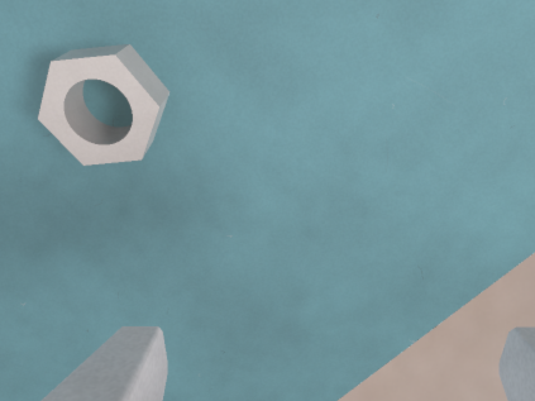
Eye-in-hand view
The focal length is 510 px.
Operator: How much should the claw move across and up or down to aim at the nut?
[a] right 7.3 cm and up 1.2 cm
[b] left 7.3 cm and up 1.2 cm
Robot: [b]
Operator: Given the gripper's current pointing direction, how far ahead of the fingertips is the nut?
[a] 5.1 cm
[b] 8.7 cm
[c] 14.6 cm
Robot: [b]
